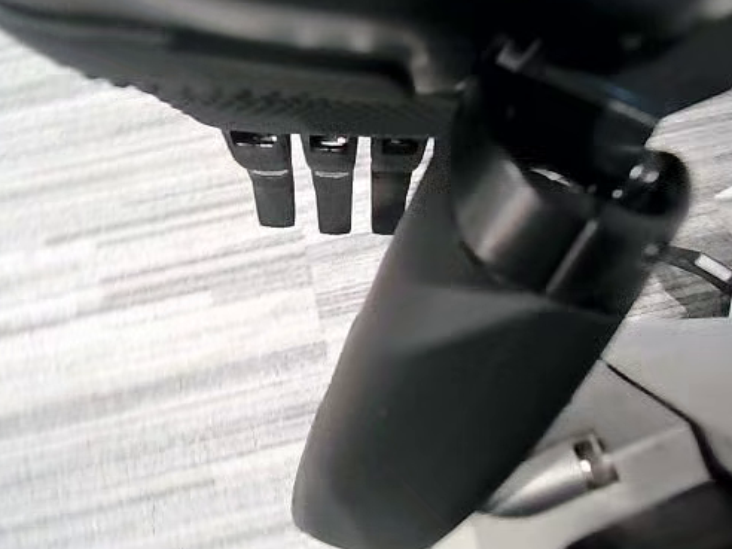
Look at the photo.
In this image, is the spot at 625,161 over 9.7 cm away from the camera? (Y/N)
N.
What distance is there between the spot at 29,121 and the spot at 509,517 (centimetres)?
95 cm.
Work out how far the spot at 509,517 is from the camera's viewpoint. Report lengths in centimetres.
8 cm.
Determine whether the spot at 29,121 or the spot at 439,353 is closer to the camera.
The spot at 439,353.
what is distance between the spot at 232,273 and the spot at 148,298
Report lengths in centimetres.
13 cm.
